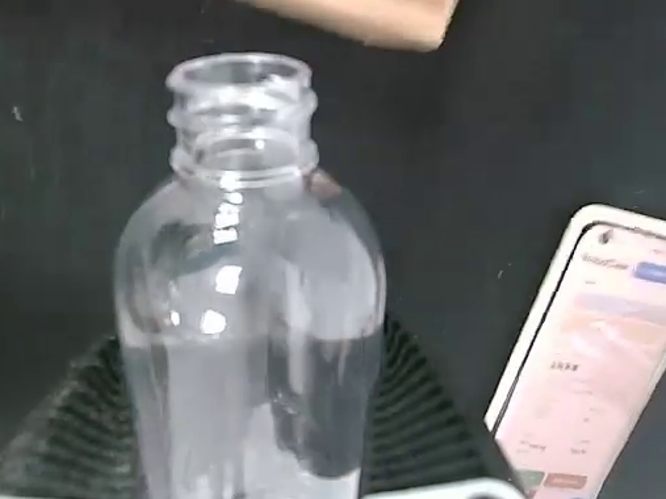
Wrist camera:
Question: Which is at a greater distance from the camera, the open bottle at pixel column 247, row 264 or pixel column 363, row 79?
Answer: pixel column 363, row 79

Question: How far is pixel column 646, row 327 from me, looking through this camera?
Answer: approx. 0.27 m

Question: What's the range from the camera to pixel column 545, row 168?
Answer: approx. 0.23 m

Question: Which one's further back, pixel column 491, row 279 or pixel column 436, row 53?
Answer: pixel column 491, row 279

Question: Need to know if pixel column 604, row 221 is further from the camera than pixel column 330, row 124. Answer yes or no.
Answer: yes

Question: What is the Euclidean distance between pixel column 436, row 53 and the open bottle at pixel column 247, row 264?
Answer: approx. 0.14 m

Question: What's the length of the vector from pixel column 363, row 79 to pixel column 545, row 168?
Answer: approx. 0.08 m

